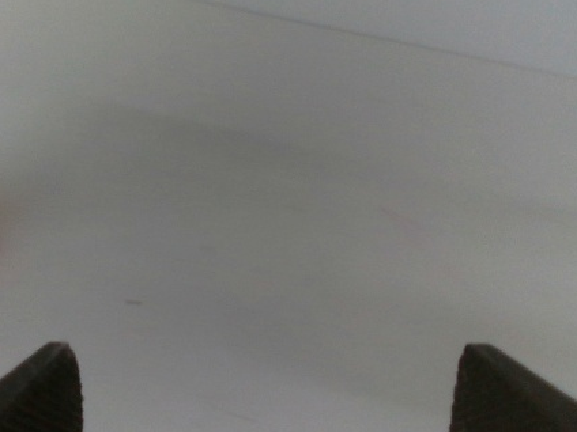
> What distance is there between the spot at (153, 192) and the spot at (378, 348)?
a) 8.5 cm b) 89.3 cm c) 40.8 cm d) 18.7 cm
d
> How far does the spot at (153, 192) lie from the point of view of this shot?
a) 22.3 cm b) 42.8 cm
b
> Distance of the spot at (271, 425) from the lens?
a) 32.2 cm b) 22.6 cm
a
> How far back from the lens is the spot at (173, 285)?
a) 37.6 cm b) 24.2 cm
a
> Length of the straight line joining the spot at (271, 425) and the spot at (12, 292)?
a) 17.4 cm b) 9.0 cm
a
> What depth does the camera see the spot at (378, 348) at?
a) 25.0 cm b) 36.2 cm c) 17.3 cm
b
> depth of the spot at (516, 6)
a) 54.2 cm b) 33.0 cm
a
